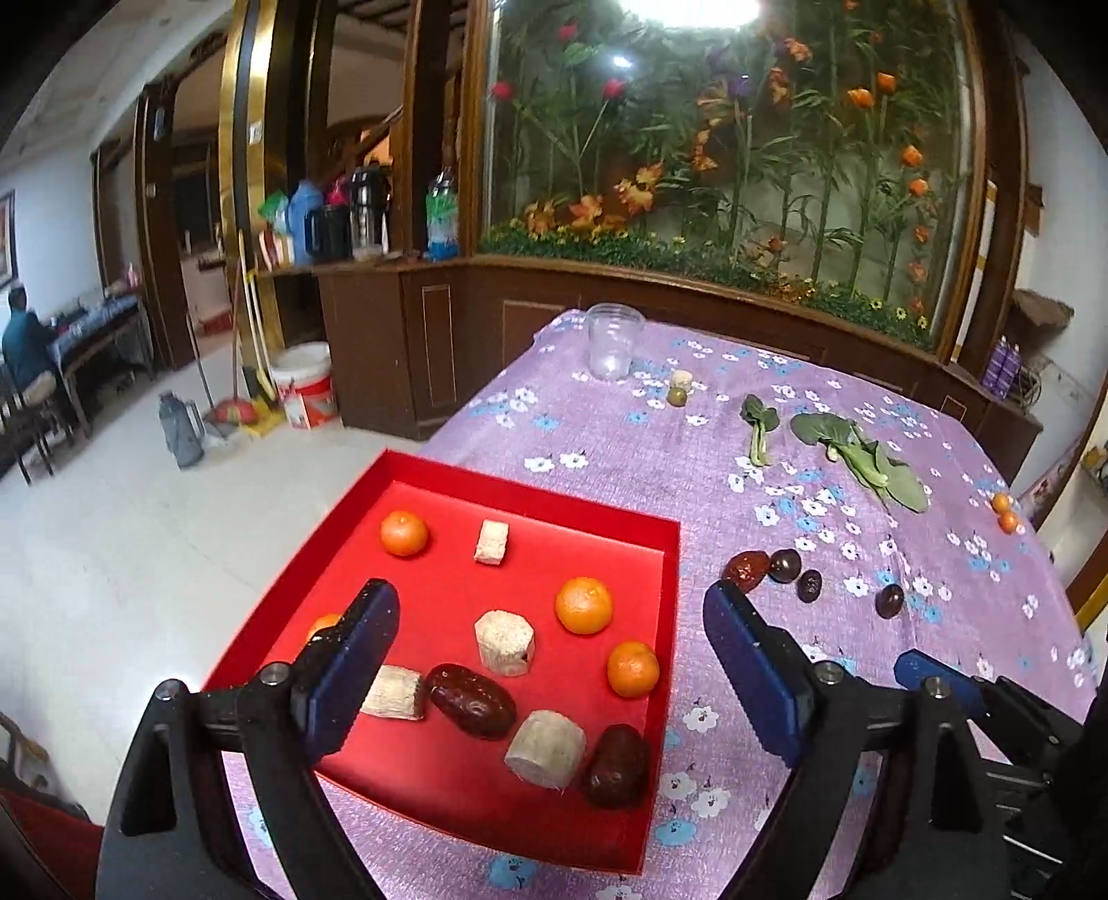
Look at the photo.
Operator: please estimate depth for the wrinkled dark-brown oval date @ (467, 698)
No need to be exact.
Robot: ~19 cm
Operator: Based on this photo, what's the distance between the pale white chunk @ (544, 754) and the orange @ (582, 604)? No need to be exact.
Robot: ~10 cm
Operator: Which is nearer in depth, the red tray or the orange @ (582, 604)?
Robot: the red tray
